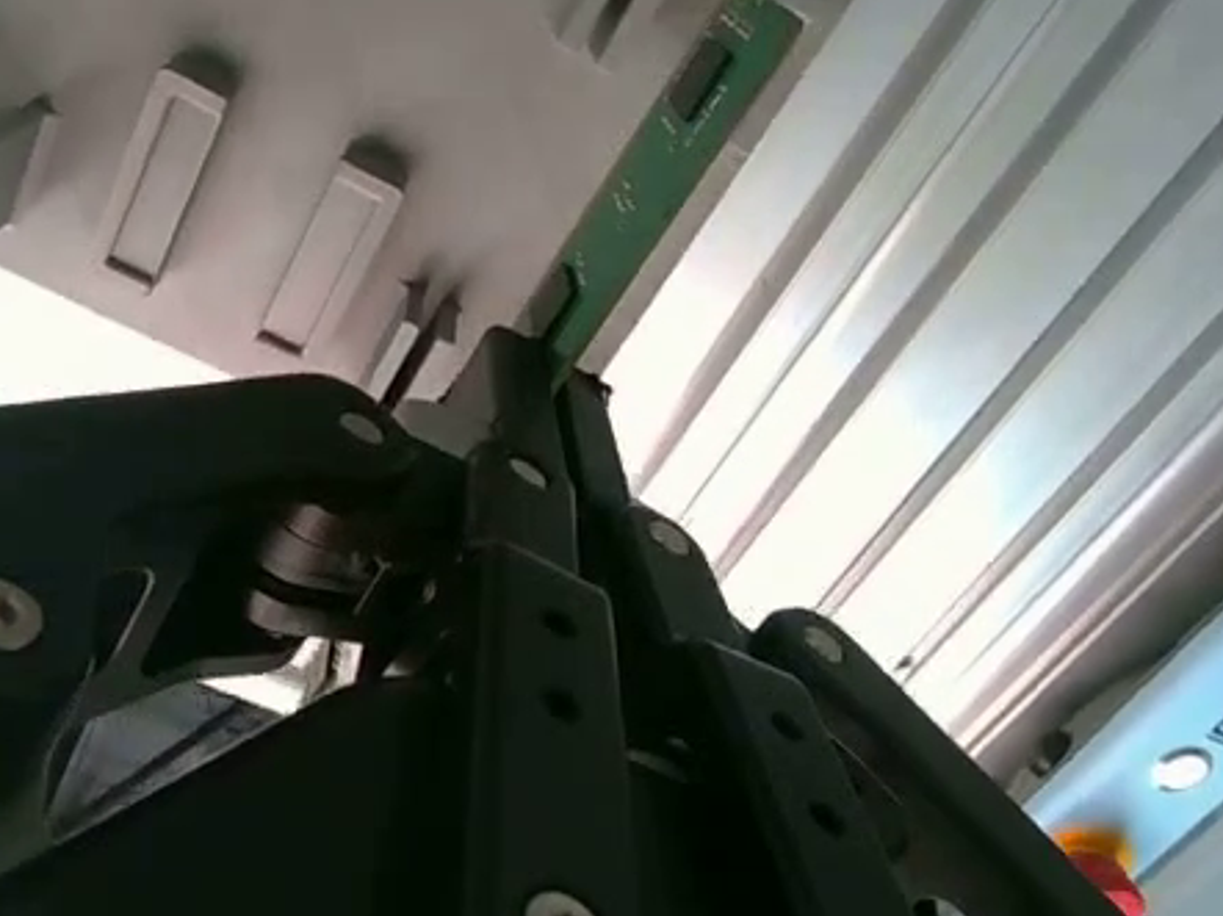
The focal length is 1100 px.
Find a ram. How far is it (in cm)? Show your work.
Pixel: (659, 170)
Edges: (544, 337), (773, 3)
Span in pixels = sqrt((773 - 544)^2 + (337 - 3)^2) = 405 px
Real span: about 5.6 cm
Depth = focal length * real span / span in pixels = 1100 * 5.6 / 405 = 15.2 cm
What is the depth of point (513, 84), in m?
0.27
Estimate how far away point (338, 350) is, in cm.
30.0
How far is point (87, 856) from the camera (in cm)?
6.5
